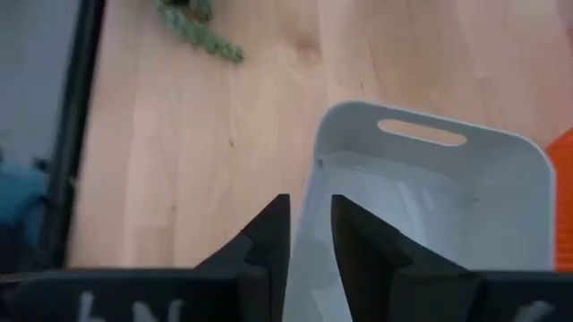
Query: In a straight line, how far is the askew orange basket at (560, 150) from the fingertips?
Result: around 10.6in
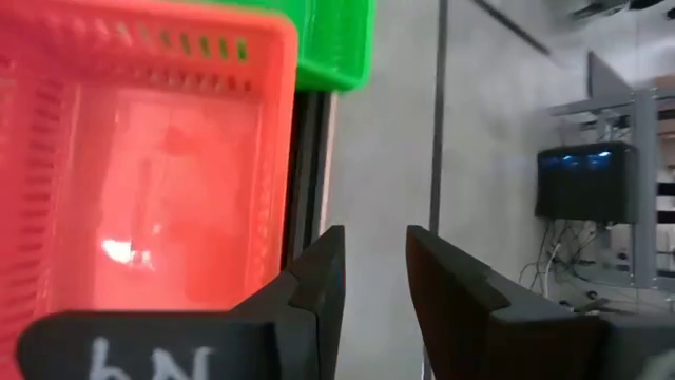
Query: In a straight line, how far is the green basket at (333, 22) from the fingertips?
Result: around 8.3in
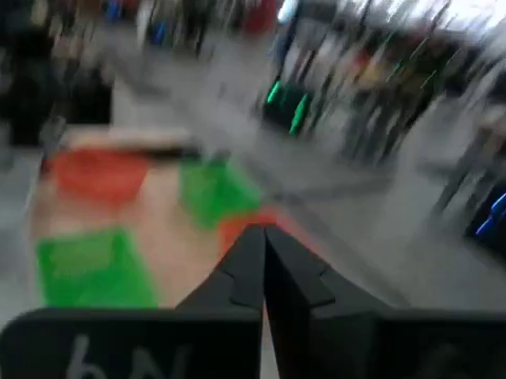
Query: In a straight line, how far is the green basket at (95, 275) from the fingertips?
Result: around 16.4in
